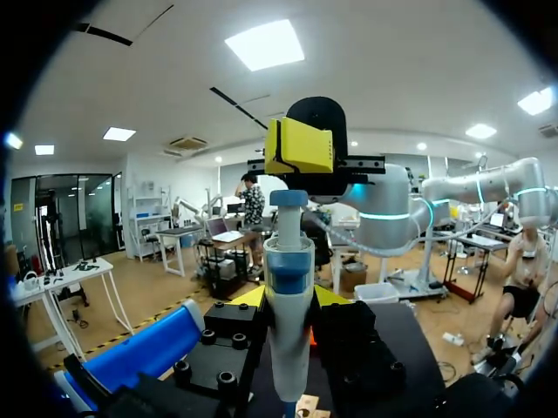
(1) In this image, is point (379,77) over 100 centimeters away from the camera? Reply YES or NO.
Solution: YES.
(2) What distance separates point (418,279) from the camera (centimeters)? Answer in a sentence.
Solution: From where the picture was taken, point (418,279) is about 191 centimeters away.
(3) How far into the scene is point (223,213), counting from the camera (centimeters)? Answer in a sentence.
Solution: Point (223,213) has a depth from the camera of 321 centimeters.
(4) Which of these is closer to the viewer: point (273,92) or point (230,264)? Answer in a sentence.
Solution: Comparing point (273,92) and point (230,264), the smaller distance from the camera belongs to point (273,92).
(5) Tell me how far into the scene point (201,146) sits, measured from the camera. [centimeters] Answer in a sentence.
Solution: Looking through the camera, point (201,146) is about 389 centimeters away.
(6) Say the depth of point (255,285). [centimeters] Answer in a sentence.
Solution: The depth of point (255,285) is 250 centimeters.
